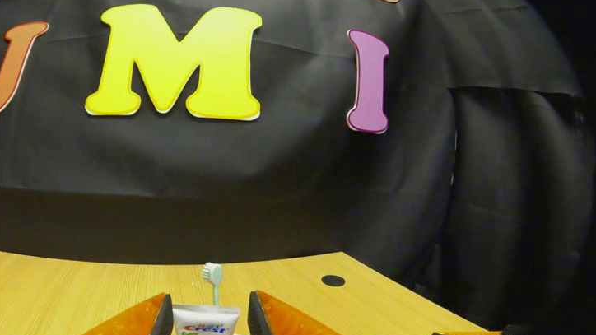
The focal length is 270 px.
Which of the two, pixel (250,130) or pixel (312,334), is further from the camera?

Pixel (250,130).

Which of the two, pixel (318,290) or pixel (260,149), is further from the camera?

Pixel (260,149).

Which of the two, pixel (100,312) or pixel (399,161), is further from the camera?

Pixel (399,161).

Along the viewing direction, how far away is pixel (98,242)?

Approx. 37.9 cm.

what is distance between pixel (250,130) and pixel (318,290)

Approx. 38.1 cm.

